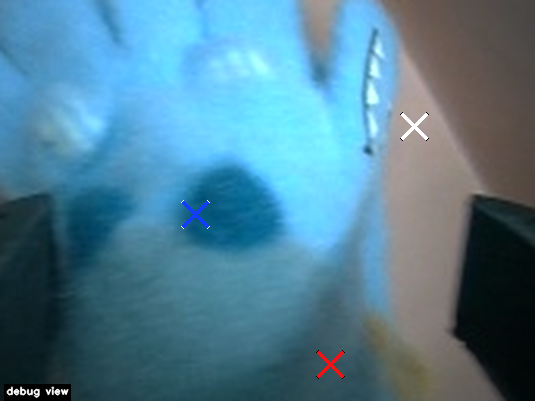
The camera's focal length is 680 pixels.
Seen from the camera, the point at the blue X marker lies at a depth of 10.8cm.
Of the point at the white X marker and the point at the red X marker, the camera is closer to the point at the red X marker.
